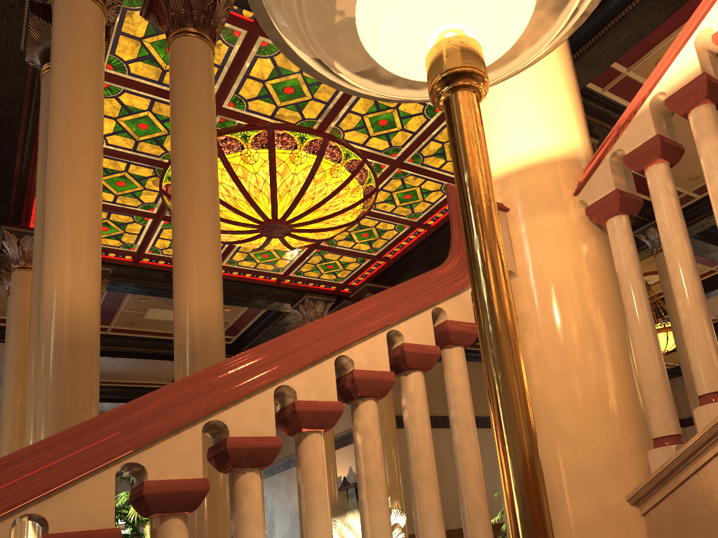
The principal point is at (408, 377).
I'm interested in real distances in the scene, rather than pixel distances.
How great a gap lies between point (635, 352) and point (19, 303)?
8.72 meters

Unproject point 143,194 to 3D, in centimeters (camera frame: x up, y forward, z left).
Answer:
(250, 830, 363)

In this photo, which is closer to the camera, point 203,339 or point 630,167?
point 630,167

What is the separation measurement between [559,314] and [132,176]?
26.0ft

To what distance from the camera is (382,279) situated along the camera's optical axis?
38.6ft

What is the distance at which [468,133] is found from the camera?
80cm

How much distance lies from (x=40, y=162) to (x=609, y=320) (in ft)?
16.7

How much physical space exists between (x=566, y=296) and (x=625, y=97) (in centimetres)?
736

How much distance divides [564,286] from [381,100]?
2.12 feet

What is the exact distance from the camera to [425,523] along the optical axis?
1.24 metres

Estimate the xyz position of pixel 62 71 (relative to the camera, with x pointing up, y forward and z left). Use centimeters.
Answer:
(214, 426, 243)

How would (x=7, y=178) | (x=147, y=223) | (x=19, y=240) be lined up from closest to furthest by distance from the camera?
(x=7, y=178) < (x=19, y=240) < (x=147, y=223)

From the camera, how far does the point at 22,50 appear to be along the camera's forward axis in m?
5.43

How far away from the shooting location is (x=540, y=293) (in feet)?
5.04

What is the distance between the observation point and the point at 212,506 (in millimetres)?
3972

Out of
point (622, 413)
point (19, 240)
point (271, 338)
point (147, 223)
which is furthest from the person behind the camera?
point (271, 338)

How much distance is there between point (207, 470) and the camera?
4.03 metres

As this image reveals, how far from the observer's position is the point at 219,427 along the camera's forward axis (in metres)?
1.05

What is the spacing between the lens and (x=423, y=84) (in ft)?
3.41

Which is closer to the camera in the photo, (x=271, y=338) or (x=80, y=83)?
(x=80, y=83)

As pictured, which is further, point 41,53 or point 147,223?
point 147,223

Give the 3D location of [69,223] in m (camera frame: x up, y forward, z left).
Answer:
(1.00, 3.96, 2.21)

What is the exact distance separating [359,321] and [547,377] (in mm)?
509
